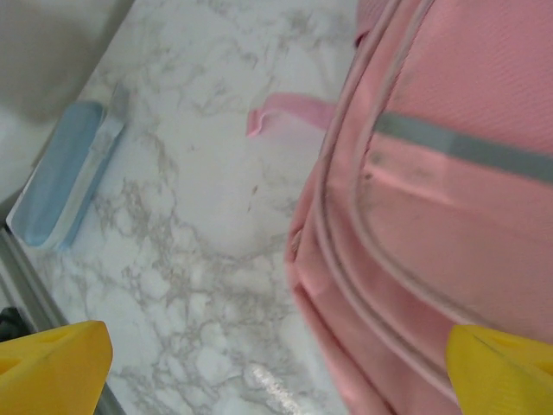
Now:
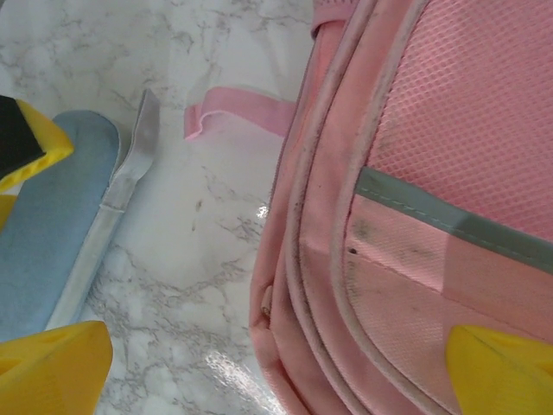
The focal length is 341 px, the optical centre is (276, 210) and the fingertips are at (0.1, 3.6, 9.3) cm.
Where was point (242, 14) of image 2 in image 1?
[299, 36]
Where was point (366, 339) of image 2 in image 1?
[375, 242]
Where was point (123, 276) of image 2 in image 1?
[189, 248]
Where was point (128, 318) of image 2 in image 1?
[190, 282]
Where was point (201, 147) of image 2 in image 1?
[259, 143]
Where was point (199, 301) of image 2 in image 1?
[250, 268]
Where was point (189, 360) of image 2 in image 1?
[239, 318]
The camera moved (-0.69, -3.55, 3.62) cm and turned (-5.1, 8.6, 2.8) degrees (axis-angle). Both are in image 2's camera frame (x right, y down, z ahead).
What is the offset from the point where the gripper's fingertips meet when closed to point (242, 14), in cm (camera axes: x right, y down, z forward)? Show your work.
In image 1: (299, 36)
Lens distortion: small, but the point shifts too little to triangulate reliably
Depth by eye ≈ 25.1 cm
Right of the camera ≈ -2.5 cm
Down from the camera ≈ -14.6 cm
Offset = (right, down, depth) − fingertips = (-2.5, -14.6, 25.1) − (0.1, 3.6, 9.3) = (-2.6, -18.2, 15.8) cm
If I closed now, would that point be between the fingertips? no
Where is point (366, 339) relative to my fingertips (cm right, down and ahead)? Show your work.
In image 1: (375, 242)
Lens distortion: small
With the camera's turn undone = (375, 242) rotated by (5.1, -8.6, -2.8) degrees = (322, 208)
Parallax in y = 208 − 339 = -131 px
Pixels from centre = 208 − 210 = -2 px
Depth = (focal length × move down − pixels from centre × move ahead) ÷ parallax = (341 × (-3.55) − (-2) × 3.62) ÷ (-131) = (-1210.55 − (-7.24)) ÷ (-131) = -1203.31 ÷ (-131) = 9.2 cm
Right of the camera = (x − centre x) × depth ÷ focal length = (366 − 276) × 9.2 ÷ 341 = 2.4 cm
Down from the camera = (y − centre y) × depth ÷ focal length = (339 − 210) × 9.2 ÷ 341 = 3.5 cm
Offset = (right, down, depth) − fingertips = (2.4, 3.5, 9.2) − (0.1, 3.6, 9.3) = (2.3, -0.1, -0.1) cm
If I closed now, would that point be between the fingertips? maybe
